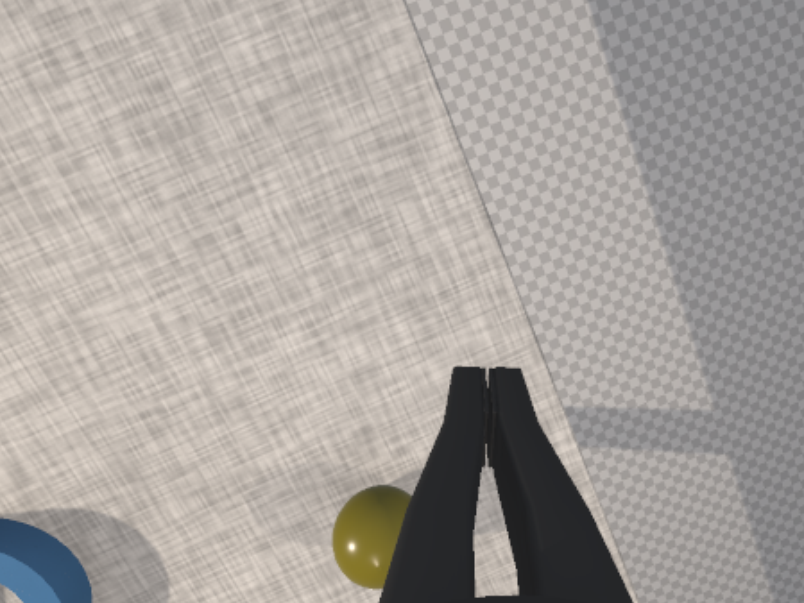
the ball at pixel (369, 534) target offset from the fingertips = Left: 5.6 centimeters, down: 15.5 centimeters and forward: 6.1 centimeters
the point at (176, 569) alignment move from the gripper's centerline = Left: 18.8 centimeters and down: 21.5 centimeters
lateral correction for the point at (113, 254) = Left
forward gap from fingertips along the approach axis to the point at (176, 569) = 7.7 centimeters
